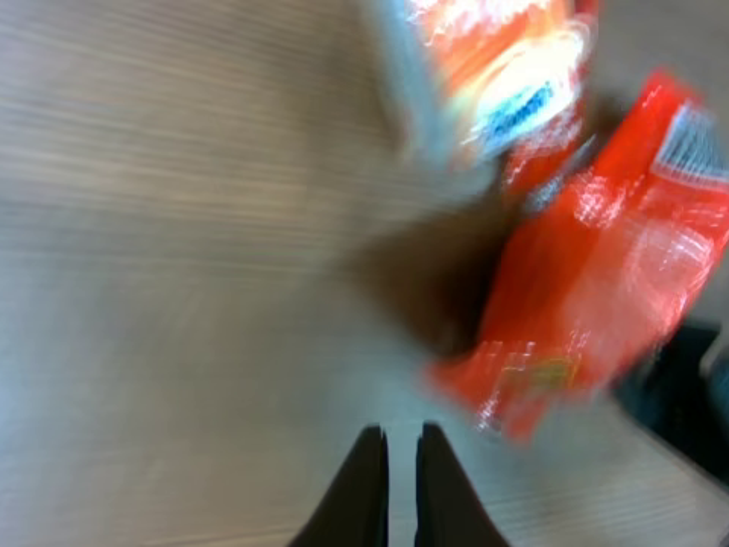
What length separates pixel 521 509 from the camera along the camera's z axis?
0.29 metres

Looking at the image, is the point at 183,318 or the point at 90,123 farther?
the point at 183,318

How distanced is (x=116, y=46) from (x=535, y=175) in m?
0.15

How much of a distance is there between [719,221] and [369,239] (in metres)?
0.13

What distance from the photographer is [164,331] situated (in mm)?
167

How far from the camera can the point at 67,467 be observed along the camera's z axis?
17.3cm

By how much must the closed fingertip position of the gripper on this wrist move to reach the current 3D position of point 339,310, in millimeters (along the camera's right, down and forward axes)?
(-16, -20, 93)

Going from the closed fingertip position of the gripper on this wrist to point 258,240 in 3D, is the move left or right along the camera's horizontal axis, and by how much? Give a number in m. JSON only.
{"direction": "left", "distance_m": 0.041}

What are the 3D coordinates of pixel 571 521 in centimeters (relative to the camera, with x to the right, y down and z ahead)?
(13.7, 16.5, 31.4)

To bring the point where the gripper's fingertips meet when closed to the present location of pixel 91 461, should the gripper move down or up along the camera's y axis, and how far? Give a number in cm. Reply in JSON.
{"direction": "down", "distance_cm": 3.0}

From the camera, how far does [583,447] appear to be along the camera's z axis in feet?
0.94

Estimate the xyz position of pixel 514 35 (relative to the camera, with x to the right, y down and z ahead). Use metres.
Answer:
(0.043, -0.068, 0.137)

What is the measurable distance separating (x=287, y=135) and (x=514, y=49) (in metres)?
0.07

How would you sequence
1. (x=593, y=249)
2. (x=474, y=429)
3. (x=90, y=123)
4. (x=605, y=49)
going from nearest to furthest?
(x=90, y=123), (x=593, y=249), (x=605, y=49), (x=474, y=429)

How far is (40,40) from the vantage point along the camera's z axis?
0.13 metres

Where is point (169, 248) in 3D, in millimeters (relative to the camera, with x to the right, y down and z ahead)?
(-60, -8, 157)

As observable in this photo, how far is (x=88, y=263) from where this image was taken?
151 millimetres

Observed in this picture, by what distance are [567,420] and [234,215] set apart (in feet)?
0.70

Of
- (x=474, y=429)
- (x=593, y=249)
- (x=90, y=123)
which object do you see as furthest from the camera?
(x=474, y=429)

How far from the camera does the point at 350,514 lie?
6.2cm

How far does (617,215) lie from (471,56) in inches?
2.91

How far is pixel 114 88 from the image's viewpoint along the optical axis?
0.14m

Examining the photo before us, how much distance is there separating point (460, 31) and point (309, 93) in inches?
1.96

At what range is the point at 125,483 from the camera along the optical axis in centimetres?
18.4

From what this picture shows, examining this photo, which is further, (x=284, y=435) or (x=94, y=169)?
(x=284, y=435)

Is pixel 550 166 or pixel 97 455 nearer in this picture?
pixel 97 455

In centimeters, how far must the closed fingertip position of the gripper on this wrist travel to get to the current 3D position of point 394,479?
15.5
